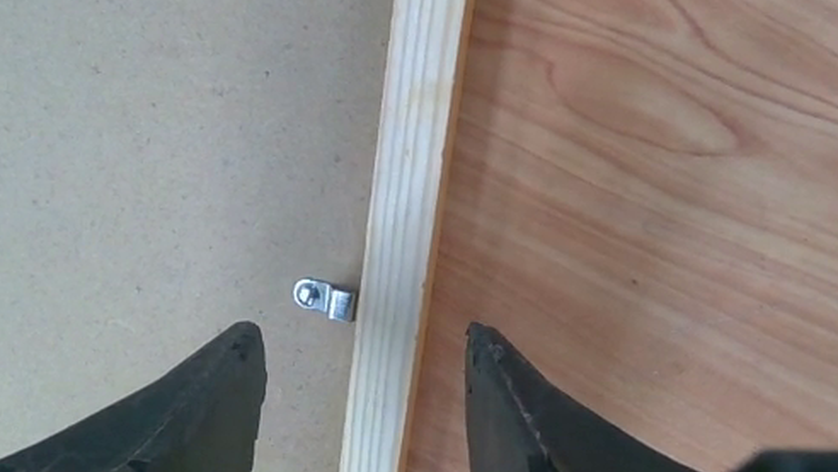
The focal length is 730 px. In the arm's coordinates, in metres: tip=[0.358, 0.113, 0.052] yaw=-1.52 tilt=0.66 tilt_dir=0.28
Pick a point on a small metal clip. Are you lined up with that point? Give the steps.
Small metal clip: at (319, 297)
Where the gripper would land, going straight down: (382, 302)
Gap right in the picture ≈ -0.016 m
Gap up in the picture ≈ 0.000 m
Picture right, in the arm's axes = (cos(yaw), sin(yaw)) = (cos(-1.52), sin(-1.52)) = (0.051, -0.999)
Picture up, in the arm's axes = (-sin(yaw), cos(yaw)) = (0.999, 0.051)
Move = gap right × picture right + gap up × picture up = -0.016 × (0.051, -0.999) + 0.000 × (0.999, 0.051) = (-0.001, 0.016) m
Goal = tip + move = (0.358, 0.113) + (-0.001, 0.016) = (0.357, 0.129) m
Length of the move = √((-0.001)² + 0.016²) = 0.016 m
Lined up (within 0.02 m)? 0.016 < 0.02, so yes
